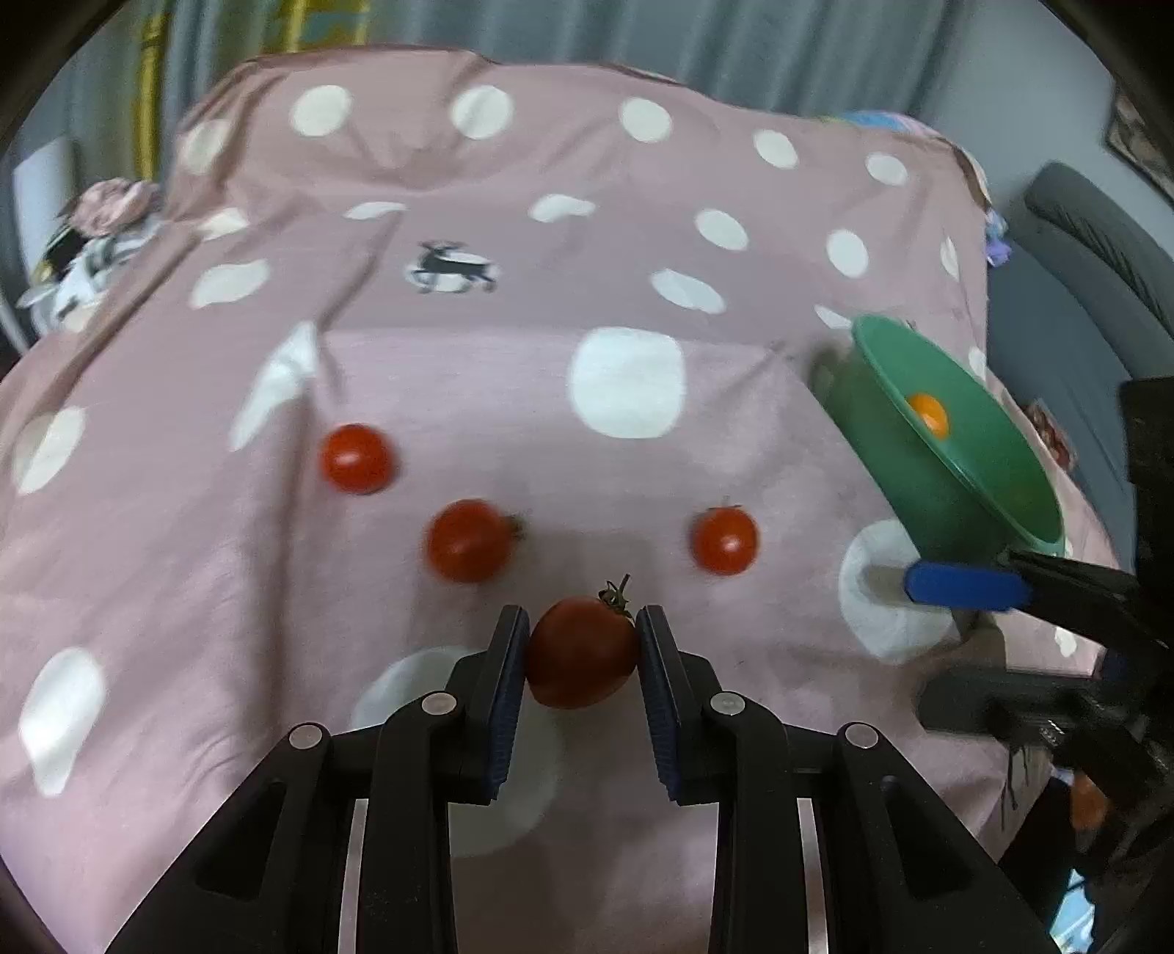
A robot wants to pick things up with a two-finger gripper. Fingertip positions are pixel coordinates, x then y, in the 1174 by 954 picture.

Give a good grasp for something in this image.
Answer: [[398, 551], [547, 553]]

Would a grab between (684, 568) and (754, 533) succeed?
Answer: Yes

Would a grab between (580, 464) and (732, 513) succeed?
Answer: No

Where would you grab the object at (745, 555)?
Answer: [[677, 511], [762, 588]]

